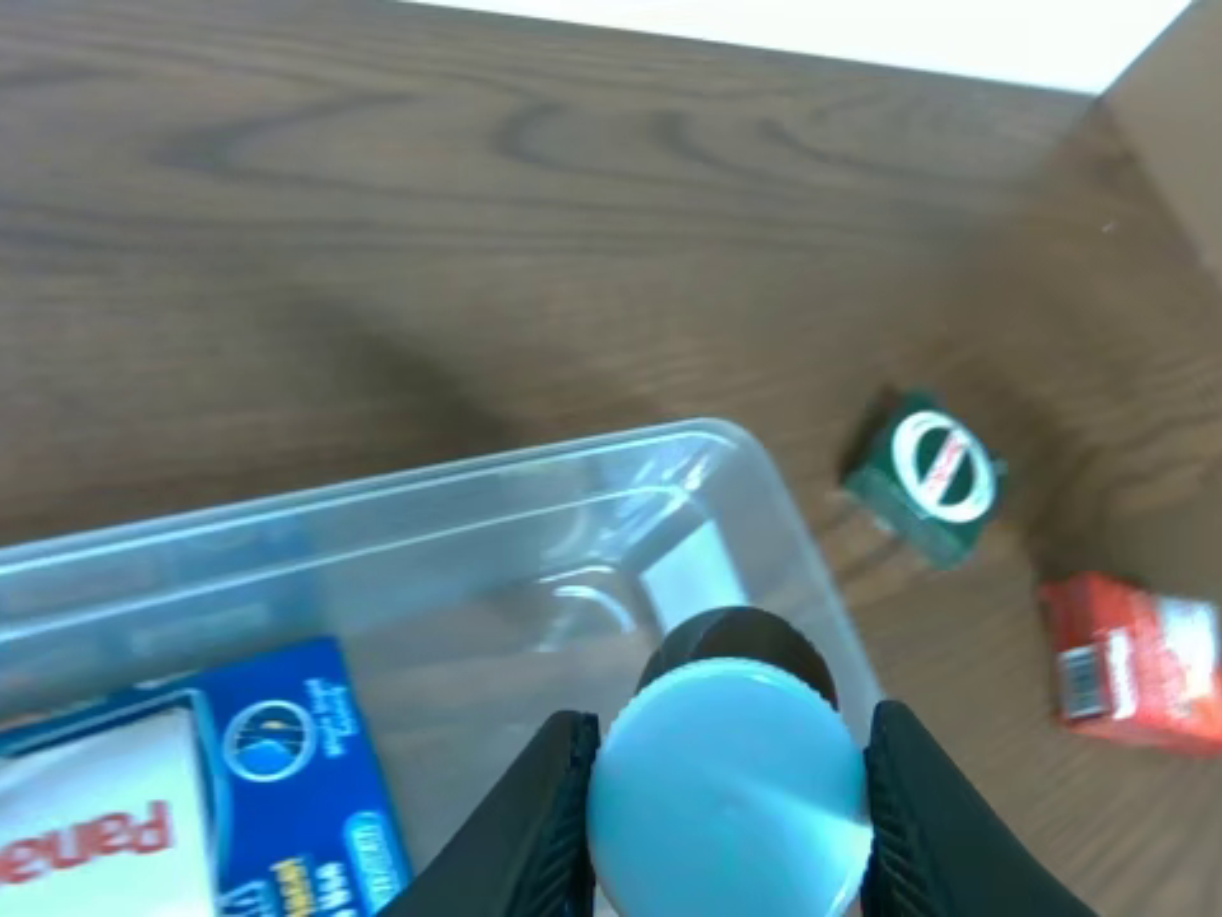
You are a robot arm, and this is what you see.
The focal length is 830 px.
**Question:** Which way should the camera pan to bring the small green box located at (925,475) to the centre of the view, right or left?
**Answer:** right

**Question:** If the gripper is at the image centre, which way, left or right, must it move in the image to get away from the small green box located at (925,475)?
**Answer:** left

